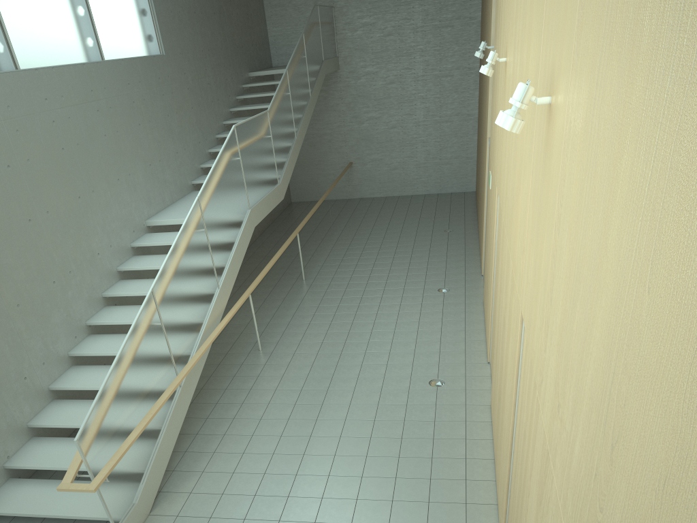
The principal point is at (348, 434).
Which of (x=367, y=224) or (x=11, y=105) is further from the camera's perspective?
(x=367, y=224)

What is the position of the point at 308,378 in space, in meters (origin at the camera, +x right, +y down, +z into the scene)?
(-0.49, -0.70, 7.19)

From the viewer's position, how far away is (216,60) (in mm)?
10330

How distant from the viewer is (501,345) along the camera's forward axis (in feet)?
16.1

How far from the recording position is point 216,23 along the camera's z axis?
1034 centimetres

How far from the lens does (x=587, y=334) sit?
5.35ft

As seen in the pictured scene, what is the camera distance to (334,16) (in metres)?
12.7

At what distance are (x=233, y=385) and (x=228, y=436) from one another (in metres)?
1.14

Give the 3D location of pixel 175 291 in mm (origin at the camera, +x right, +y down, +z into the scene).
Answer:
(-1736, -1431, 5794)

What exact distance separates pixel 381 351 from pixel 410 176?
8.57m

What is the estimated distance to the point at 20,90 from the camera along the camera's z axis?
5770 millimetres

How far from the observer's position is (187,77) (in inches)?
365

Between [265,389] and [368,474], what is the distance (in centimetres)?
217

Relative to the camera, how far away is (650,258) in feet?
3.63

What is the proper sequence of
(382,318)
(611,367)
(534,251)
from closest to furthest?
(611,367)
(534,251)
(382,318)

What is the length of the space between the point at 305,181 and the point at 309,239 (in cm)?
351

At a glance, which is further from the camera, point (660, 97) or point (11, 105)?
point (11, 105)

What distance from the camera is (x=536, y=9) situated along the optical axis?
2931 mm

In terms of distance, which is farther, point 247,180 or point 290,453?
point 247,180

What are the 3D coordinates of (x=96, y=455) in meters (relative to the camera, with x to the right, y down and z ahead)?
(-1.99, 0.16, 4.57)

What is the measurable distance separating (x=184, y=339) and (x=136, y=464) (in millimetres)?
1528

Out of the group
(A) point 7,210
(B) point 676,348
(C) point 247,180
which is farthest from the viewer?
(C) point 247,180

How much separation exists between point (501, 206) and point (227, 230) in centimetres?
348
